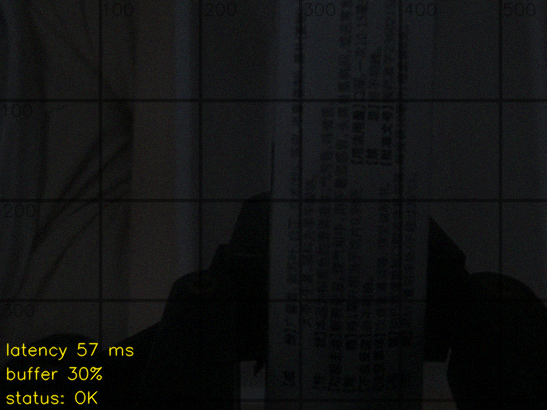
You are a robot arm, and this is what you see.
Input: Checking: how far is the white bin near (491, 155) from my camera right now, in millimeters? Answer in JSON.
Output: {"answer_mm": 314}
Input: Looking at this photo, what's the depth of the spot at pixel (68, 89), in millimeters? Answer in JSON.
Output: {"answer_mm": 337}
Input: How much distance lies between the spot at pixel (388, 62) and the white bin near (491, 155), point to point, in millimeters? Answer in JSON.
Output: {"answer_mm": 294}
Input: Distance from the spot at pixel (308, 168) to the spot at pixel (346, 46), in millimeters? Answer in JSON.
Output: {"answer_mm": 23}
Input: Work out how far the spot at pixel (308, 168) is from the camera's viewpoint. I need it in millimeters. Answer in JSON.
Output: {"answer_mm": 69}
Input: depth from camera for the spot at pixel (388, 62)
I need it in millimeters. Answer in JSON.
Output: {"answer_mm": 68}
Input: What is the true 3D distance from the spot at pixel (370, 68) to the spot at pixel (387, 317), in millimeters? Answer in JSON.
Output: {"answer_mm": 46}
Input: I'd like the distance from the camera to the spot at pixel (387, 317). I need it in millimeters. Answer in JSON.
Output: {"answer_mm": 70}
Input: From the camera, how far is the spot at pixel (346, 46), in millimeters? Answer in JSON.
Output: {"answer_mm": 68}
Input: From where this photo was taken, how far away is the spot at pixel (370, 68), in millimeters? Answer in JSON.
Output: {"answer_mm": 68}
